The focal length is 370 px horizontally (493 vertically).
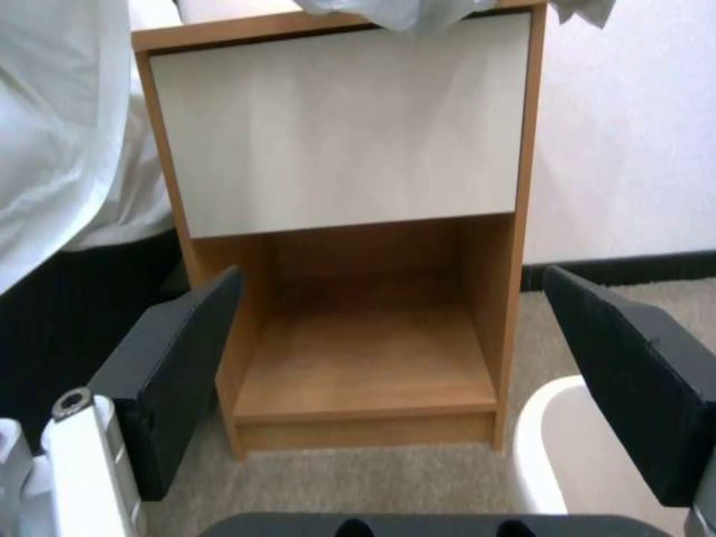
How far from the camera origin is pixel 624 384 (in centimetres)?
8.4

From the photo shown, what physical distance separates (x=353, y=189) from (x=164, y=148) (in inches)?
7.94

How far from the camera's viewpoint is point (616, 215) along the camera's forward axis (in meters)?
0.74

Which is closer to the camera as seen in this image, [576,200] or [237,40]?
[237,40]

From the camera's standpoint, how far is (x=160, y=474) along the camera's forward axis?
0.08 metres

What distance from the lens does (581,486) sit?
24.3 centimetres

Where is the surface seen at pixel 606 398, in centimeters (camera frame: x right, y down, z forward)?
(6.2, 2.4, 9.0)

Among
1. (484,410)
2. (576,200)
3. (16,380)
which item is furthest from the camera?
(576,200)

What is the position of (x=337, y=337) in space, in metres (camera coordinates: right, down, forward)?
(-0.037, 0.090, 0.638)

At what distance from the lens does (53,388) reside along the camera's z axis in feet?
1.16

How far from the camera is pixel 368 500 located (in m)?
0.49

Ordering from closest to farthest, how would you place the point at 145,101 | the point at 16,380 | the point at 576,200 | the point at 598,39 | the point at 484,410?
the point at 16,380 → the point at 145,101 → the point at 484,410 → the point at 598,39 → the point at 576,200

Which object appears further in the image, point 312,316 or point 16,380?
point 312,316

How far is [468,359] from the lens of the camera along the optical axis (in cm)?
56.5

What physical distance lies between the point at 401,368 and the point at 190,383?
49.9cm

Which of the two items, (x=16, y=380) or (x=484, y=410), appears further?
(x=484, y=410)

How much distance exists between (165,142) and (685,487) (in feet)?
1.41

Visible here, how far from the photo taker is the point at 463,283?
683mm

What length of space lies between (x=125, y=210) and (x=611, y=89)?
0.79 meters

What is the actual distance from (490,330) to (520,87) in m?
0.26

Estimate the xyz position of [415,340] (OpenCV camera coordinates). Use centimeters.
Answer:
(9.5, 9.0, 61.1)

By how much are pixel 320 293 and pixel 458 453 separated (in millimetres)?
347

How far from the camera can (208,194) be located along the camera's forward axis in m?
0.40
